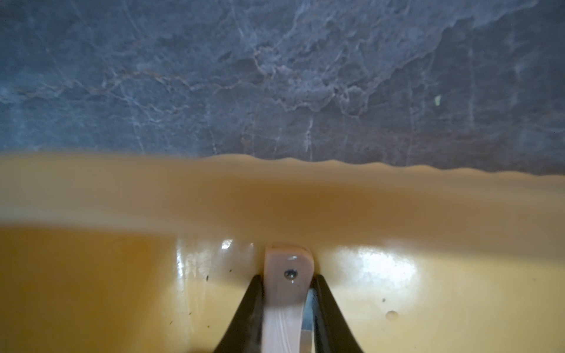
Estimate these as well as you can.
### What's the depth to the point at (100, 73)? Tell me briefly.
Roughly 7.2 cm.

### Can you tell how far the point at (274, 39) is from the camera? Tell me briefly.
6.6 cm from the camera.

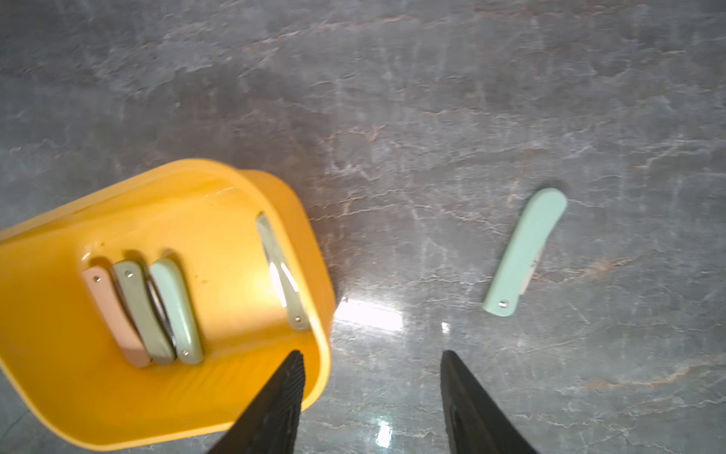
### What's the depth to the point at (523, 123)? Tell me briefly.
Roughly 17.4 cm.

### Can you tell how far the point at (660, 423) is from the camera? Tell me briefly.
21.7 cm from the camera.

